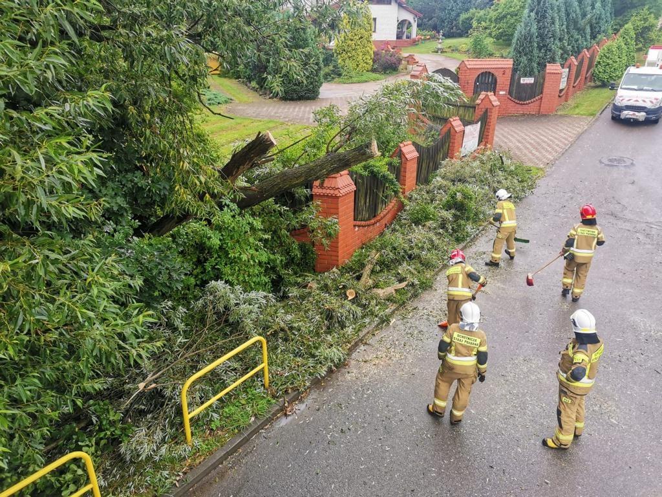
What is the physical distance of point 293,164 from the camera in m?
7.97

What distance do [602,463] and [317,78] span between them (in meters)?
21.0

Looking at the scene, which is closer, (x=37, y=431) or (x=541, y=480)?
(x=37, y=431)

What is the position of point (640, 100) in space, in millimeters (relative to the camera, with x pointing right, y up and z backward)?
(11761, 5604, -17688)

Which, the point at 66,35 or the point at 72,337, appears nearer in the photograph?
the point at 72,337

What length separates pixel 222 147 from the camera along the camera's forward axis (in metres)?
14.1

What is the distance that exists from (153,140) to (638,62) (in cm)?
3428

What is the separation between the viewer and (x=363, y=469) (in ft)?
15.6

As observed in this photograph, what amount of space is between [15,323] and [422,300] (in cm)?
605

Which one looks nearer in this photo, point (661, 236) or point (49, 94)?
point (49, 94)

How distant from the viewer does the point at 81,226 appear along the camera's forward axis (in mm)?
4449

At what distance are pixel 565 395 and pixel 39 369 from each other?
15.8 ft

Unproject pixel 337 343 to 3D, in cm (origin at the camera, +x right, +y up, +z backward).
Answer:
(9, -131, -643)

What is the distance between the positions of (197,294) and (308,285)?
185cm

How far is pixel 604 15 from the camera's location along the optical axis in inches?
1099

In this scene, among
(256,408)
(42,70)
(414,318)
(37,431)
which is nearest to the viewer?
(42,70)

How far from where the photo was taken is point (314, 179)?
6.70 metres

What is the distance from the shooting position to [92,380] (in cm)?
462

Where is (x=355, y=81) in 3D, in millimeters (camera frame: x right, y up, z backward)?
(1534, 10300, -28734)

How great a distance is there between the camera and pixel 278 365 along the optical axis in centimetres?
589

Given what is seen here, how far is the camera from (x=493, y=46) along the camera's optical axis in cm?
3391

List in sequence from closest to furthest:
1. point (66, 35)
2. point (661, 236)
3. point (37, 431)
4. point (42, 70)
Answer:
point (42, 70) → point (37, 431) → point (66, 35) → point (661, 236)

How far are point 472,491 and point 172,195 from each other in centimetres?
435
